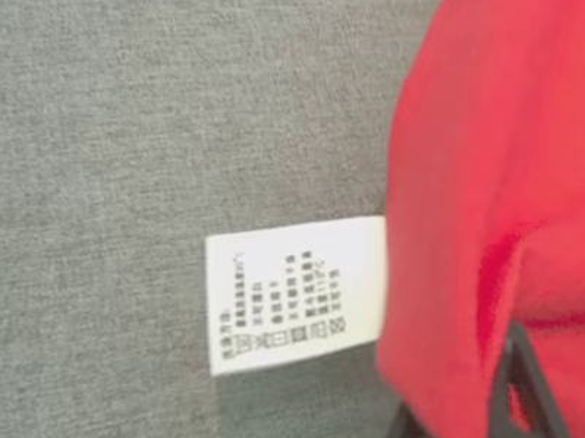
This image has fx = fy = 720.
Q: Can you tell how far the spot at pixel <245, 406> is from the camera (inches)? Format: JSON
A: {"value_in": 6.3}
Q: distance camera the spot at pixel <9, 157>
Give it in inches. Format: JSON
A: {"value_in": 7.4}
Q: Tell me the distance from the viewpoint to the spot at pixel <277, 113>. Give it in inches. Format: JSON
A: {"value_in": 7.9}
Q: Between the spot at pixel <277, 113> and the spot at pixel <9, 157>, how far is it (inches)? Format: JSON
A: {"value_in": 2.5}
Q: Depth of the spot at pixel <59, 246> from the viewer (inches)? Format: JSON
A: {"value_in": 6.9}
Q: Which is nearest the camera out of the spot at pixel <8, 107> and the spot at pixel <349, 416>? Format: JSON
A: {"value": "spot at pixel <349, 416>"}
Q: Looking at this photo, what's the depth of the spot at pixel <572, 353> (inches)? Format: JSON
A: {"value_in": 5.8}
